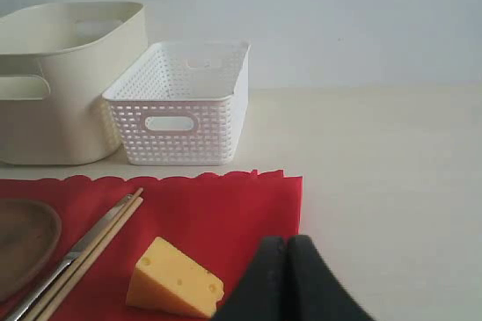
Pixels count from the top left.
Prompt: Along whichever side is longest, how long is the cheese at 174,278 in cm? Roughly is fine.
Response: 7cm.

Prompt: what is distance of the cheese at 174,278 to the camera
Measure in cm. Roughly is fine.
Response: 33cm.

